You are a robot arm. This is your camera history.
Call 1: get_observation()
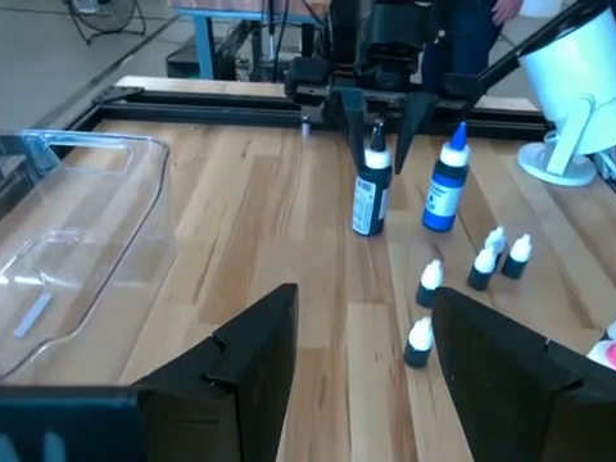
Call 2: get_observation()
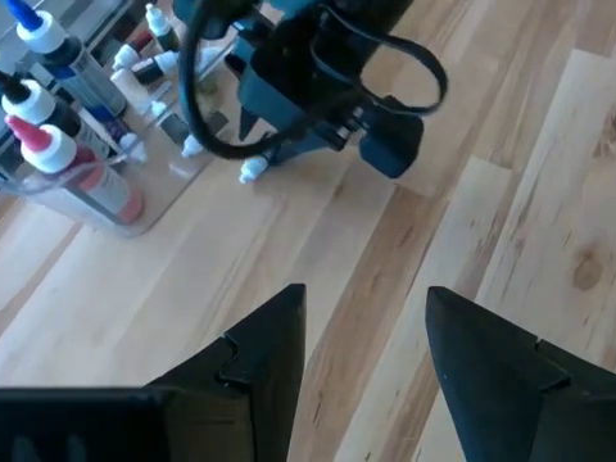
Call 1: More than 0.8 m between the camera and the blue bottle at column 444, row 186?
no
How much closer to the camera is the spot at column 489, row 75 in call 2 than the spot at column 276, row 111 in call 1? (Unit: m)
0.293
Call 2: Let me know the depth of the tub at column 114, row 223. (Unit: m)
0.346
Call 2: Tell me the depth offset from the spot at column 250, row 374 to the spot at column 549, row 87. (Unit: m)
0.290
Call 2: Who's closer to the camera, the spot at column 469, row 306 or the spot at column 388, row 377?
spot at column 469, row 306
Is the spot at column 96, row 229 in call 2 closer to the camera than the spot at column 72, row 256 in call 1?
yes
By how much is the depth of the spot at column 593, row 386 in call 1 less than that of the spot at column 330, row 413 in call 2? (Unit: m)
0.221
